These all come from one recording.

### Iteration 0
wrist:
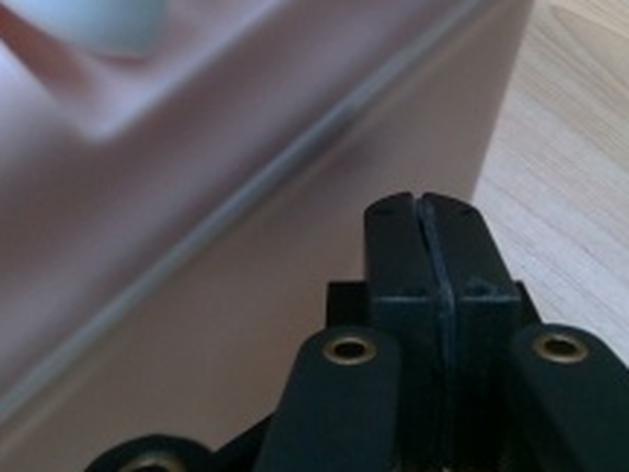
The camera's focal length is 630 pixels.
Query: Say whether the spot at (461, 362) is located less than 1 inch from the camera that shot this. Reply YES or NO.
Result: NO
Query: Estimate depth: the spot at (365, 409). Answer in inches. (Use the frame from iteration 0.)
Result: roughly 2.5 inches

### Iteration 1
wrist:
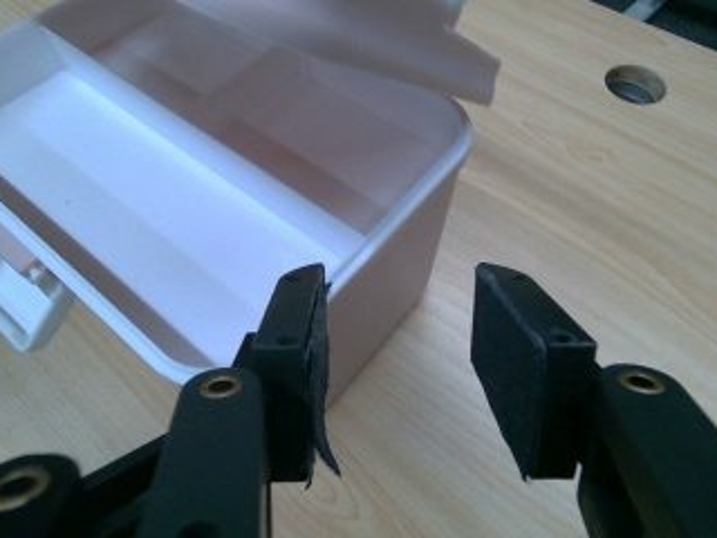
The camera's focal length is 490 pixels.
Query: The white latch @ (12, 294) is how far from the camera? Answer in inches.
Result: roughly 7.7 inches
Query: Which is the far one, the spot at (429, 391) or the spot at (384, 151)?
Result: the spot at (429, 391)

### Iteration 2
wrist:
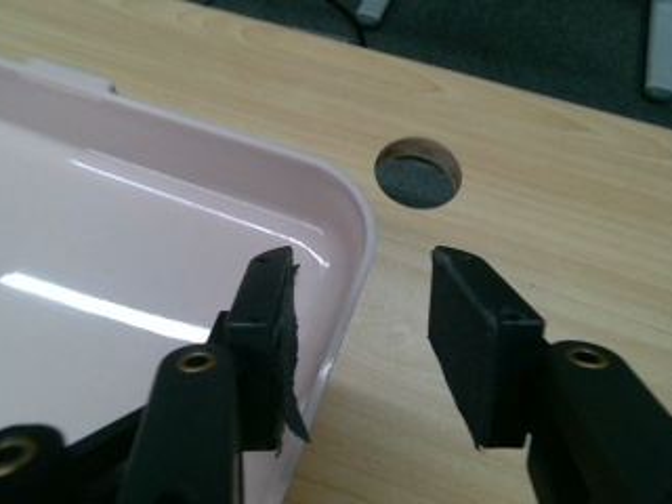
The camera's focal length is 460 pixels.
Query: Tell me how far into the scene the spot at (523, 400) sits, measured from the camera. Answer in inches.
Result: roughly 3.0 inches
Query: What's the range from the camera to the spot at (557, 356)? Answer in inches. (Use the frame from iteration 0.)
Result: roughly 2.7 inches
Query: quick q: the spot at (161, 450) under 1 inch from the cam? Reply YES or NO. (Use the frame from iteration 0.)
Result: NO
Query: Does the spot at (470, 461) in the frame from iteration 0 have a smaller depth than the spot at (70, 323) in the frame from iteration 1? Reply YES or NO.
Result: YES
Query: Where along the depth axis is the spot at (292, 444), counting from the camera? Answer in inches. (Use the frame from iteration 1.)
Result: roughly 3.0 inches
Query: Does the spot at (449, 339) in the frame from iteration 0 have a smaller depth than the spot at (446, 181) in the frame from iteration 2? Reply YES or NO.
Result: YES
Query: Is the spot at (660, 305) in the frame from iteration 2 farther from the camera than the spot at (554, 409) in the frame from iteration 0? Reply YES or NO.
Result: YES
